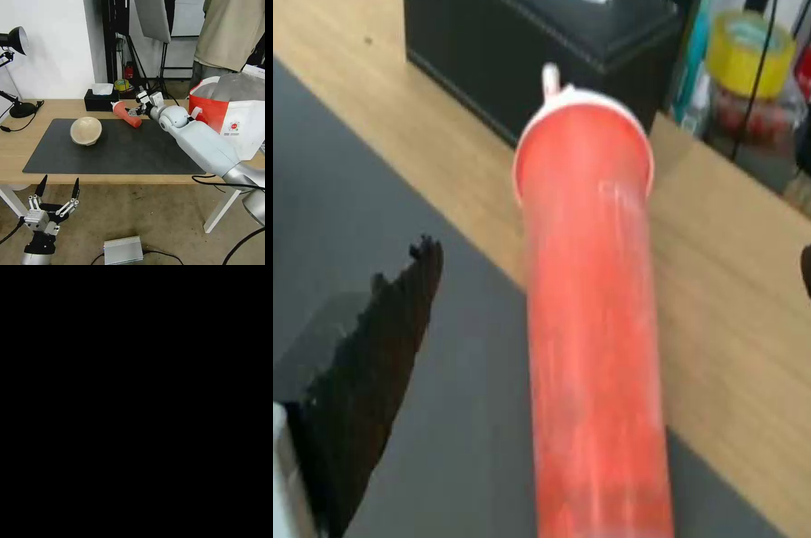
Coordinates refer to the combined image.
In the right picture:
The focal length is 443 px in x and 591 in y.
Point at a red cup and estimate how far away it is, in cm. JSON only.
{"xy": [597, 311], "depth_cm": 21.7}
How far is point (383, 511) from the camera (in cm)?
21.1
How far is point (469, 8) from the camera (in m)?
0.331
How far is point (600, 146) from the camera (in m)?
0.259
